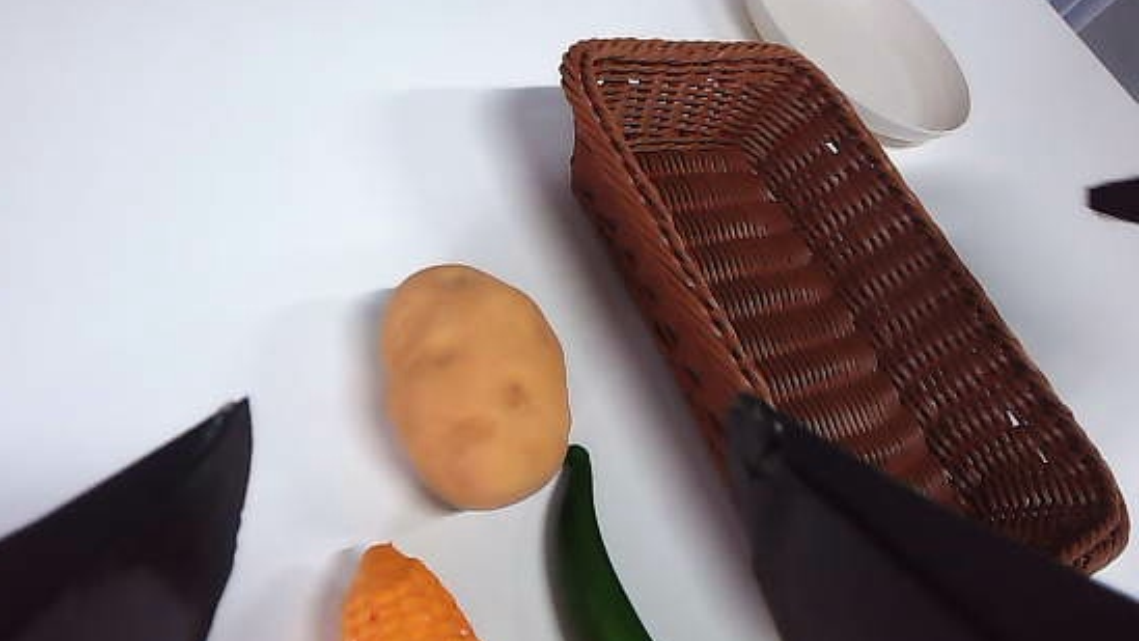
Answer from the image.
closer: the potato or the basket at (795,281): potato
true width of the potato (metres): 0.062
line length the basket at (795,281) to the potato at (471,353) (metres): 0.239
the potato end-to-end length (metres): 0.087
